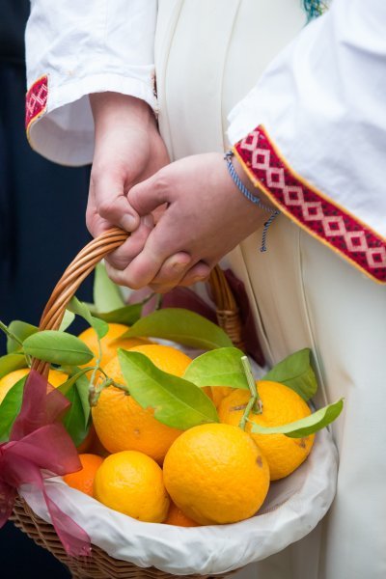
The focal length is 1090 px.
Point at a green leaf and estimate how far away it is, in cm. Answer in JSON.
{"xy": [180, 329], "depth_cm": 99.4}
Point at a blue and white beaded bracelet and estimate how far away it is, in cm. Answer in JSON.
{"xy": [251, 198], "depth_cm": 86.9}
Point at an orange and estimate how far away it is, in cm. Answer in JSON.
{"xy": [130, 415], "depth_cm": 88.5}
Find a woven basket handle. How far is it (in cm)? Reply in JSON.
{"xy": [90, 264], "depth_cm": 88.2}
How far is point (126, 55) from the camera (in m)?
1.008
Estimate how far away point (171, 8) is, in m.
0.996
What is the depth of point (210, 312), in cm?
112.2
